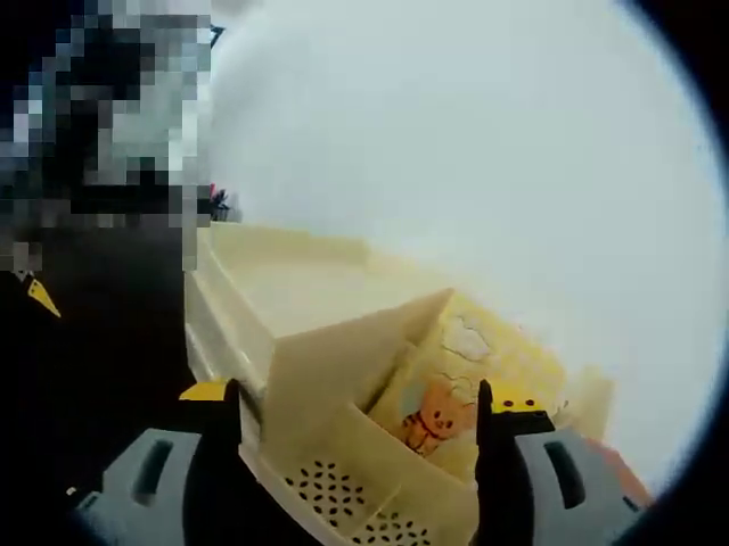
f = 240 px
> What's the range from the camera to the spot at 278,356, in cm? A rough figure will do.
~8 centimeters
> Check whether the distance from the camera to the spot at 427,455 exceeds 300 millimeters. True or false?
false
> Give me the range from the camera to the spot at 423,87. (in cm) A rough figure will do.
~24 centimeters
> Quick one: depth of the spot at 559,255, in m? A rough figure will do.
~0.18 meters
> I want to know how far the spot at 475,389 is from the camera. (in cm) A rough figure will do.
~14 centimeters
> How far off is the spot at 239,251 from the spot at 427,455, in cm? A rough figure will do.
~21 centimeters
